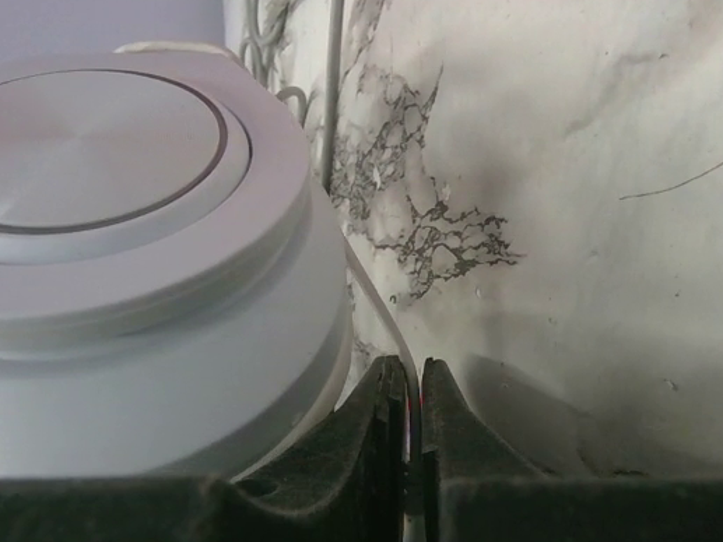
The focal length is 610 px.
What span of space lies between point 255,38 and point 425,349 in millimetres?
334

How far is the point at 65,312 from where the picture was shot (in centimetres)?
8.7

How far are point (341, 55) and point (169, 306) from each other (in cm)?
17.4

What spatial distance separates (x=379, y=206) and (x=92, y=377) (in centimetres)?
12.7

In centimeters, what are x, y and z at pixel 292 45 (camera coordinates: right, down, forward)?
(-3.5, -11.8, 32.8)

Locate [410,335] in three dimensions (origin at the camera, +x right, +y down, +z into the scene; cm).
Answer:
(1.5, 2.0, 18.5)

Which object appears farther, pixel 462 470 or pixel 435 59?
pixel 435 59

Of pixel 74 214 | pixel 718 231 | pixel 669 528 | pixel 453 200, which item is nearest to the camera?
pixel 669 528

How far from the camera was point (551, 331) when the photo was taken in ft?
0.370

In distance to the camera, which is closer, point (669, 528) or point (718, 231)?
point (669, 528)

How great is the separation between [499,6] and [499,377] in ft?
0.262

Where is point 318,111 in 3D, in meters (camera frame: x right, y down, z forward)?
(-0.019, -0.072, 0.282)

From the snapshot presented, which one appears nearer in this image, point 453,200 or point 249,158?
point 249,158

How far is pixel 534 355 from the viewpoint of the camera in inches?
4.68

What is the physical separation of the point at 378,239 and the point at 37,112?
11.6cm

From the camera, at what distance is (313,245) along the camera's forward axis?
11.5 centimetres

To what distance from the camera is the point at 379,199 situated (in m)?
0.206

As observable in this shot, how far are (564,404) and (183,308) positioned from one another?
0.069m

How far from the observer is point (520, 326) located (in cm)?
12.4

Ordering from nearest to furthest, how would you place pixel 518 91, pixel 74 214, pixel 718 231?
pixel 718 231 < pixel 74 214 < pixel 518 91

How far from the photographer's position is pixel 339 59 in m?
0.243

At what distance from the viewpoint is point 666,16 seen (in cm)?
8.3

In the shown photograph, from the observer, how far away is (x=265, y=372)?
0.103 metres
